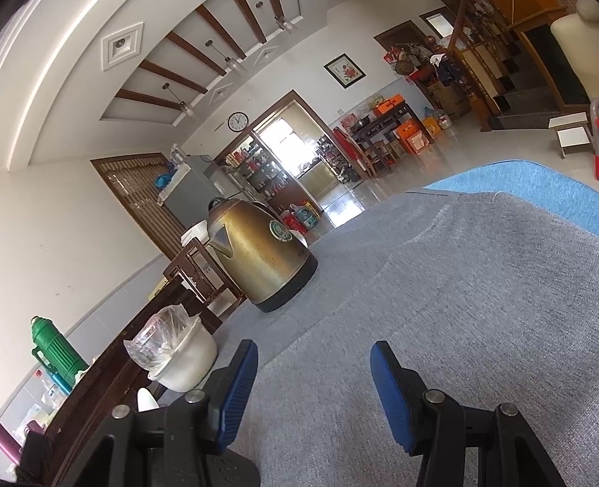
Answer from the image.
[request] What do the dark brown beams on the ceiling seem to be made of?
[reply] Wood
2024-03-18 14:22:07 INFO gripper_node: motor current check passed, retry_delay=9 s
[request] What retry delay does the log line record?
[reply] 9 s
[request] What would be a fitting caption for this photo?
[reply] A tilted gripper's view of a home interior
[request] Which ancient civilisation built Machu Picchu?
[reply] Machu Picchu was built by the Inca.
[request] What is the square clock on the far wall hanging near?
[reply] The clock on the far wall is round, not square, and it hangs near the top of a doorway.
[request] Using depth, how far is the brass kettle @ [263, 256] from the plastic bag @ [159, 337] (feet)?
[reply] 0.8 ft
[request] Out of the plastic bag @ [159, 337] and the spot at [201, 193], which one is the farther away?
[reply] the spot at [201, 193]
